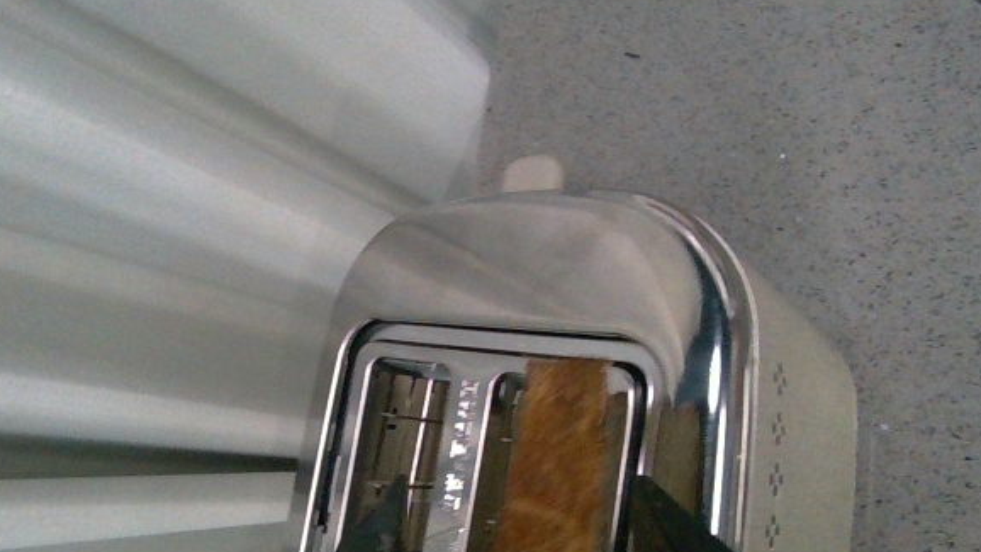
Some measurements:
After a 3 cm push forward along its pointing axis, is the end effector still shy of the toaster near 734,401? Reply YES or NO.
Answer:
YES
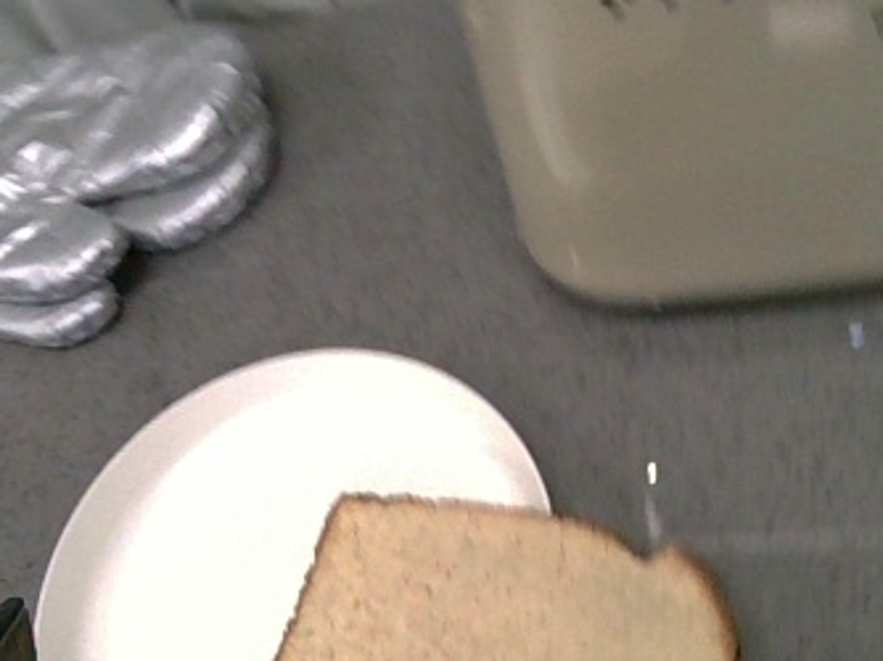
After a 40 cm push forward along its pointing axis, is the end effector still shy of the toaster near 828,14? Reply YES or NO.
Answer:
NO
